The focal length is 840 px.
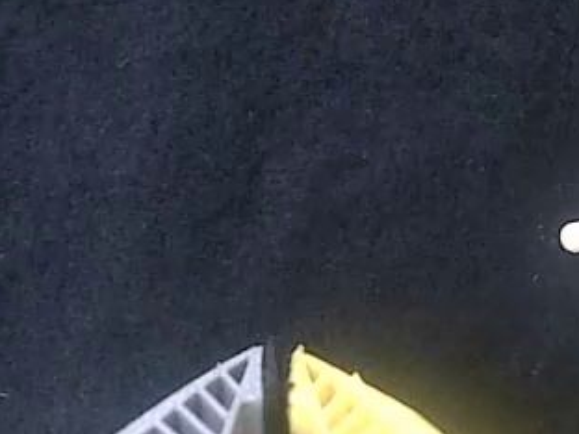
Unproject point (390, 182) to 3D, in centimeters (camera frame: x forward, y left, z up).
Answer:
(16.7, -2.0, 0.7)

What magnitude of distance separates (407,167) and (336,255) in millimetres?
23

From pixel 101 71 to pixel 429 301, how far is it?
0.08 metres

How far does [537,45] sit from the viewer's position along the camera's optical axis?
171mm

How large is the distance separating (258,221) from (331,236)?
0.01m

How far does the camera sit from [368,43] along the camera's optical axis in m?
0.17

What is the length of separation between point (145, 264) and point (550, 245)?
0.260ft

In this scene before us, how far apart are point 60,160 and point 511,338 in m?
0.10

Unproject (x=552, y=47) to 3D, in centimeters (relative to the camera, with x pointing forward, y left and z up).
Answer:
(17.0, -5.4, 3.5)

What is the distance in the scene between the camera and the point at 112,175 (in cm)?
17.4

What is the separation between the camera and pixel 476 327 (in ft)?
0.52

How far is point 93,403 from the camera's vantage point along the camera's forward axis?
0.534ft

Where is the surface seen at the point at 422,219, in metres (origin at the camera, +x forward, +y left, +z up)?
(0.165, -0.026, -0.001)

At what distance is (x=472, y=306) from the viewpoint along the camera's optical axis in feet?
0.52

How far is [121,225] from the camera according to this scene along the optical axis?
6.74 inches

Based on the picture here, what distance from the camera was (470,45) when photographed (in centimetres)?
17.2

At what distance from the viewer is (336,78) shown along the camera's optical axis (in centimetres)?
17.4
